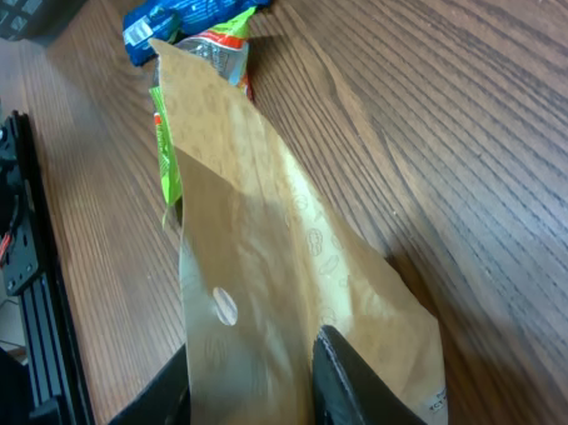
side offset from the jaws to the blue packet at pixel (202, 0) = left: 0.055 m
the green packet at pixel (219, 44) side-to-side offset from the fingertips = left: 0.035 m
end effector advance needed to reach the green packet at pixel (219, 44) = 0.251 m
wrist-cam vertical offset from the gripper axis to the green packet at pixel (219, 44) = up: 0.050 m
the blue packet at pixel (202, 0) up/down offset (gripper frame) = up: 0.081 m
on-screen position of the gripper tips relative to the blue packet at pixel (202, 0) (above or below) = below
